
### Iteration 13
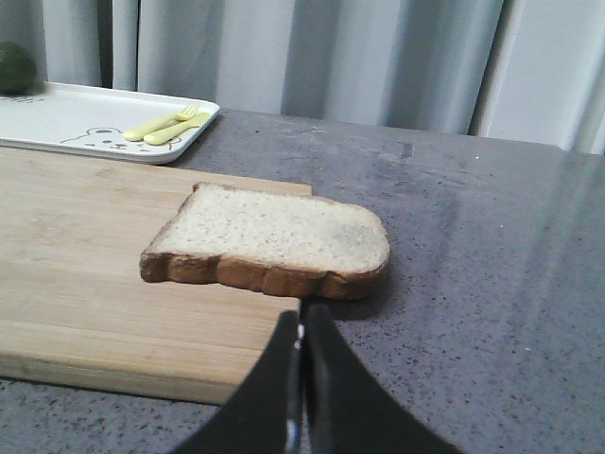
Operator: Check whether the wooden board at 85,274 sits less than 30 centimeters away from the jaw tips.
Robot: yes

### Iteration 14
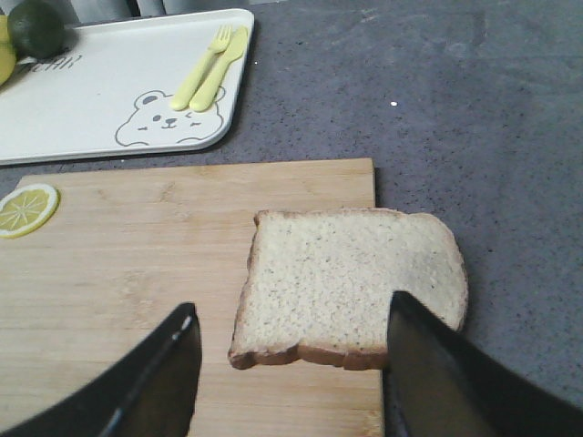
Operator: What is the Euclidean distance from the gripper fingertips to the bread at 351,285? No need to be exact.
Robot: Approximately 17 centimeters.
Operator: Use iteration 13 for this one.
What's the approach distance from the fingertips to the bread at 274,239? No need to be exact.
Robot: 16 centimeters forward.
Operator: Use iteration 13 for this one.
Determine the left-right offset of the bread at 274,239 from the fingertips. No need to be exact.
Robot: Best guess: 2 centimeters to the left.
